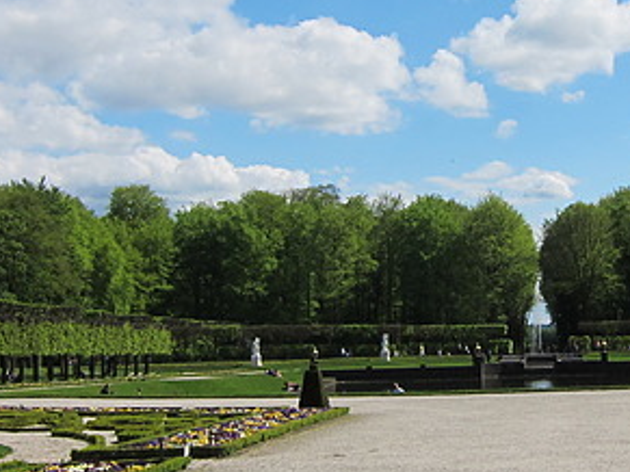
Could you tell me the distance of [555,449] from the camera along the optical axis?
15.5 m

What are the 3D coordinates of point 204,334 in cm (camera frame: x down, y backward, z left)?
(637, -7353, 688)

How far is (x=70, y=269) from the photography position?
76068mm

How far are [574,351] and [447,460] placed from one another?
47561 millimetres

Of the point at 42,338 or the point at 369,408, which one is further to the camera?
the point at 42,338

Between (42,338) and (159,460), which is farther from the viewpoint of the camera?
(42,338)

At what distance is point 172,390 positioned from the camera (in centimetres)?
3739

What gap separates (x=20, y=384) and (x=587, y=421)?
32404 millimetres

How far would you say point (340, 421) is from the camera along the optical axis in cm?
2368

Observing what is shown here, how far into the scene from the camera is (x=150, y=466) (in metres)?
14.7

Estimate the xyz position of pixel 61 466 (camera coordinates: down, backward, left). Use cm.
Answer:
(300, -1512, 322)

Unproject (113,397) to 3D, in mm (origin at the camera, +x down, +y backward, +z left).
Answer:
(5058, -36197, 6156)

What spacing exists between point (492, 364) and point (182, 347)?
37.3m

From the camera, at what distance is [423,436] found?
18.8 metres

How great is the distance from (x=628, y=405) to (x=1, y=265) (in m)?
55.8

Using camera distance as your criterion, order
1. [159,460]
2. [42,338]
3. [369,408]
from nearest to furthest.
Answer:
1. [159,460]
2. [369,408]
3. [42,338]

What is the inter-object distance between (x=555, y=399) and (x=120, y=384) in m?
20.3

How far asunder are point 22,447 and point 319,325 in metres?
59.5

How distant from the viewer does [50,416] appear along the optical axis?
25.7 meters

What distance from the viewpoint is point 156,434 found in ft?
65.1

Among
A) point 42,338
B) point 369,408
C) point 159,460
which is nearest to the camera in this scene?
point 159,460

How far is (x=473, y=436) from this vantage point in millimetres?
18258
